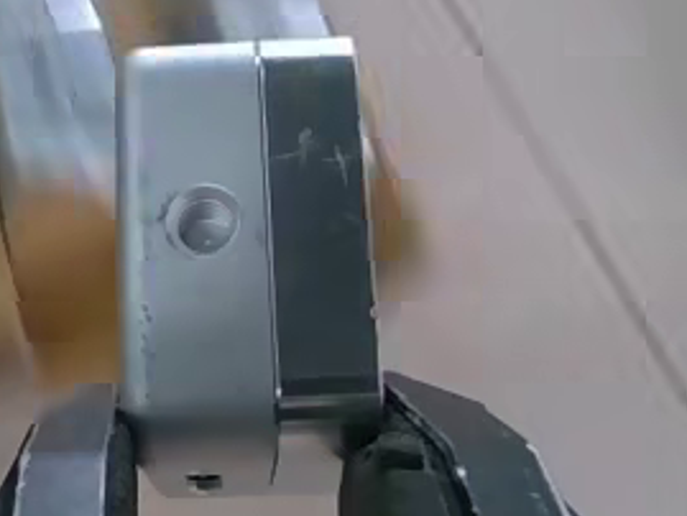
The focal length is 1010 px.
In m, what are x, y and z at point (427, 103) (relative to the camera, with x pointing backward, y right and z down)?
(-0.266, 0.020, -0.038)

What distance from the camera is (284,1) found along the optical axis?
21.7 cm

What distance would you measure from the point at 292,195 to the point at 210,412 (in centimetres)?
2.2

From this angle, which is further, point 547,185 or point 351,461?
point 547,185

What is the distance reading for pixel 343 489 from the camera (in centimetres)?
9.3

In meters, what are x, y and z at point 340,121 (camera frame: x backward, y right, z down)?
(-0.098, -0.001, -0.013)

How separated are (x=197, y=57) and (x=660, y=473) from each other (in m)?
0.16

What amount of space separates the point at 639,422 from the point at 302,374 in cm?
16.1

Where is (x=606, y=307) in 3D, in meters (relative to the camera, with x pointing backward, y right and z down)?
(-0.246, 0.059, 0.012)

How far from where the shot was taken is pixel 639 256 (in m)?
0.26

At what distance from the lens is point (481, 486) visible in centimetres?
7.5

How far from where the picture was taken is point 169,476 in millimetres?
91

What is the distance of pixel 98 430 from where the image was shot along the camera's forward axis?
0.273 ft

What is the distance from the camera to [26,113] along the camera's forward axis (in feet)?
0.58

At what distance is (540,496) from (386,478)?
1.2cm

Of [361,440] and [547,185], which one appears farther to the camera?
[547,185]

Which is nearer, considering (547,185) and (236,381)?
(236,381)

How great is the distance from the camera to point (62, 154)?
6.84 inches

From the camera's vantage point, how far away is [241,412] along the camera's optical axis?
8.4cm

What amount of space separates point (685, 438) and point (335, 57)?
16.0 centimetres
